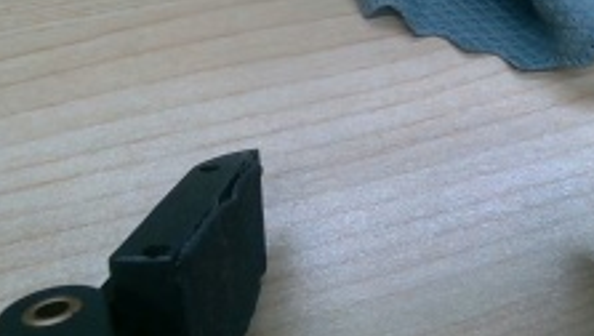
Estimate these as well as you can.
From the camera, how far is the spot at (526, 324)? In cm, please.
The depth is 9.7 centimeters.
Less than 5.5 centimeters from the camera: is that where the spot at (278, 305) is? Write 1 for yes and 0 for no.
0
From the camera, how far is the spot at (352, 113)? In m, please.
0.123 meters.
